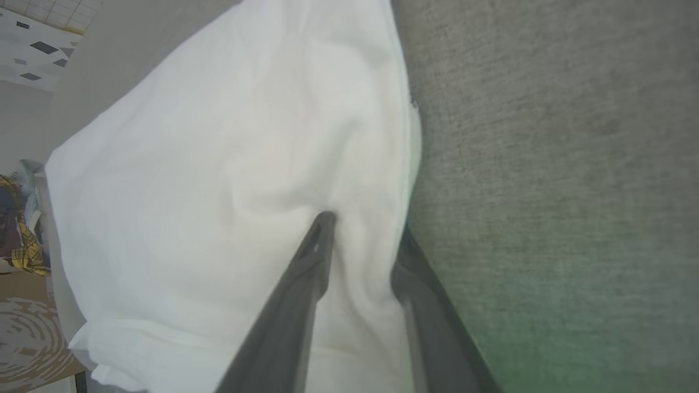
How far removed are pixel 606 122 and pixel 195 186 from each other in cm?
16.9

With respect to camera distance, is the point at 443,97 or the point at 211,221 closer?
the point at 443,97

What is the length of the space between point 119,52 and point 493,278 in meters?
0.310

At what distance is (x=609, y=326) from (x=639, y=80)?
6.2cm

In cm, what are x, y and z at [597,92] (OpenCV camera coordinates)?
(6.4, -2.7, 6.8)

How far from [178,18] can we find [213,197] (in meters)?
0.124

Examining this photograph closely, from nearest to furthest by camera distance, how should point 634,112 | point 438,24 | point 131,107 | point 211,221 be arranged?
point 634,112 < point 438,24 < point 211,221 < point 131,107

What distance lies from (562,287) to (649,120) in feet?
0.155

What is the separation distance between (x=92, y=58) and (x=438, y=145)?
0.356 metres

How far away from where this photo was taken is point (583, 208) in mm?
70

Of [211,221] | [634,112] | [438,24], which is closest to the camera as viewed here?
[634,112]

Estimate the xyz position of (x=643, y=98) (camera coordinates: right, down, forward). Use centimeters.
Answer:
(7.0, -2.4, 6.1)

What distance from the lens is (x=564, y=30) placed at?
0.069 meters

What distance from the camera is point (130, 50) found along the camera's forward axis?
203mm

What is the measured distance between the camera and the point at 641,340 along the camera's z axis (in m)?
0.064

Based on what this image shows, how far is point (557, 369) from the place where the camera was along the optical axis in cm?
7.4

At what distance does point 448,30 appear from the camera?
8.8 centimetres

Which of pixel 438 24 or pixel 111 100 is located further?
pixel 111 100

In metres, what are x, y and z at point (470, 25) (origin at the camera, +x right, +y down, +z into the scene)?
(0.038, -0.054, 0.084)

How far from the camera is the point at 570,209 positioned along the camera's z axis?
0.072 m

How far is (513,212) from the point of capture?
7.9cm

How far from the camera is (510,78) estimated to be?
7.8cm

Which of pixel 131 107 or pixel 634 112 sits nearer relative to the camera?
pixel 634 112
